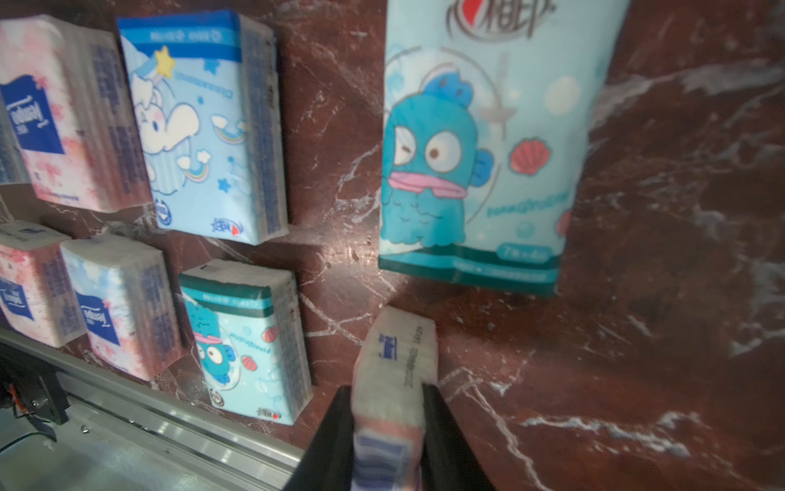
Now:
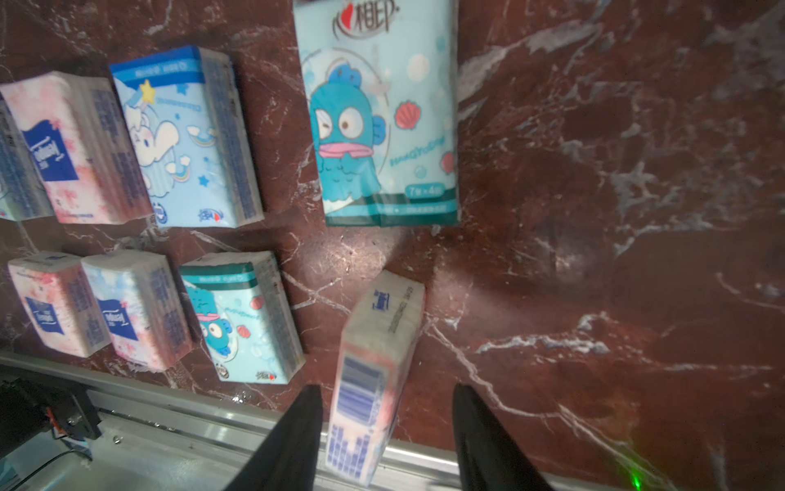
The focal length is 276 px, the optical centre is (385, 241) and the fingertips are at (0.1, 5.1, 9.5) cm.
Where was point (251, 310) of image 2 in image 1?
[261, 342]
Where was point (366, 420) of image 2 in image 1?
out of view
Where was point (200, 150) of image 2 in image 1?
[224, 147]
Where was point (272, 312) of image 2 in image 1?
[285, 344]
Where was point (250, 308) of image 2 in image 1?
[261, 340]
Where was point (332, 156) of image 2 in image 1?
[406, 188]
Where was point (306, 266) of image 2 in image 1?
[330, 292]
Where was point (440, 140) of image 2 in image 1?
[563, 195]
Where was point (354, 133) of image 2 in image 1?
[445, 166]
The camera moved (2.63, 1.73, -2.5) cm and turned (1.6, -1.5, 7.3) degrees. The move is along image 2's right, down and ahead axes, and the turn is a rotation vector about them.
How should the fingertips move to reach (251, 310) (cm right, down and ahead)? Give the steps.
Match in image 1: (261, 342)
Lens distortion: small
Corrected for the turn = (261, 342) rotated by (-1.6, 1.5, -7.3) degrees = (282, 364)
Disparity in y = 364 - 310 = 54 px
Pixels from centre = 364 - 241 = 123 px
Depth = (focal length * move down - pixels from centre * move ahead) / disparity = (276 * 1.73 - 123 * (-2.5)) / 54 = (477.48 - (-307.5)) / 54 = 784.98 / 54 = 14.5 cm
Right of the camera ~ -7.1 cm
Down from the camera ~ 3.4 cm
From the fingertips = (right, down, depth) - fingertips = (-7.1, 3.4, 14.5) - (0.1, 5.1, 9.5) = (-7.2, -1.7, 5.0) cm
If I closed now, would that point be between the fingertips? no
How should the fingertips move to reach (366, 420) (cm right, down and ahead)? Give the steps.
Match in image 1: out of view, so can't triangulate
Depth ~ 11.1 cm
Right of the camera ~ -0.8 cm
Down from the camera ~ 6.7 cm
From the fingertips = (right, down, depth) - fingertips = (-0.8, 6.7, 11.1) - (0.1, 5.1, 9.5) = (-0.9, 1.6, 1.6) cm
If I closed now, would that point be between the fingertips? no
